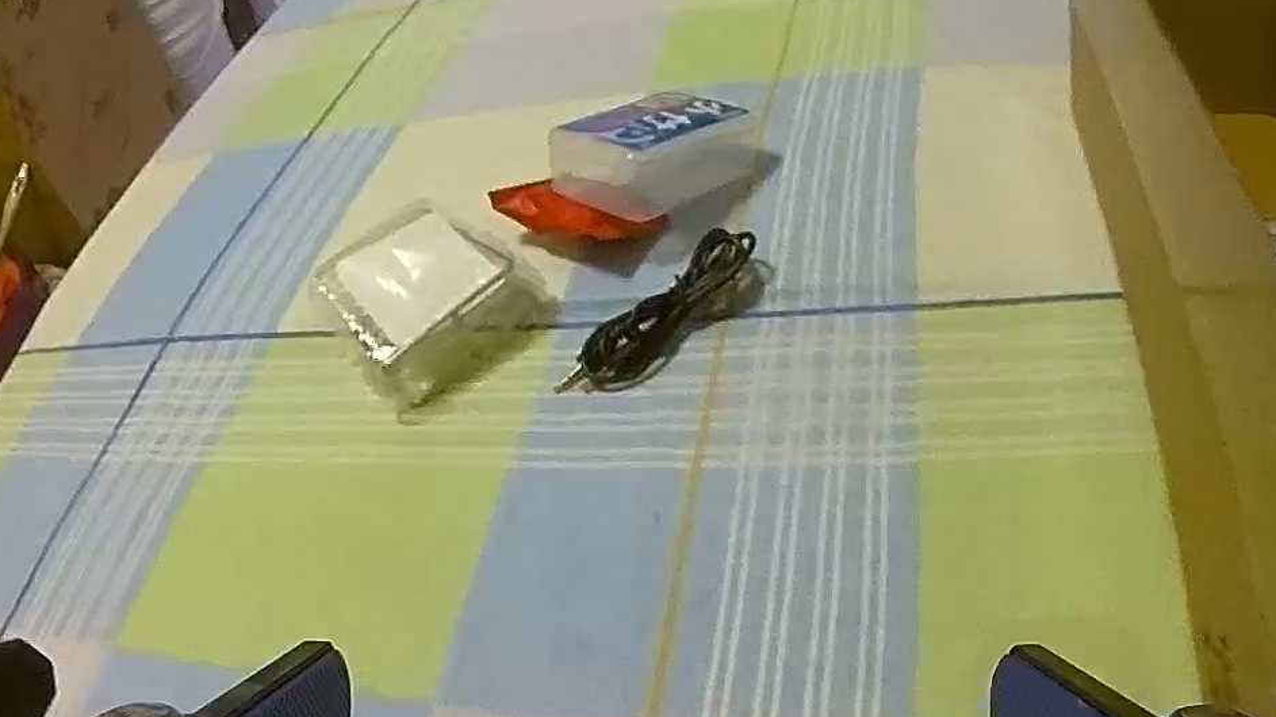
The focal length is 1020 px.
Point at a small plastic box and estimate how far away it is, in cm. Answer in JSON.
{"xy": [647, 156], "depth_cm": 38.8}
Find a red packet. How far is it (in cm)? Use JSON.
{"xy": [535, 204], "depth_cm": 42.7}
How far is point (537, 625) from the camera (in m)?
0.31
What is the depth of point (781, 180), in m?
0.44
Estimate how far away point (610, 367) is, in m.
0.38
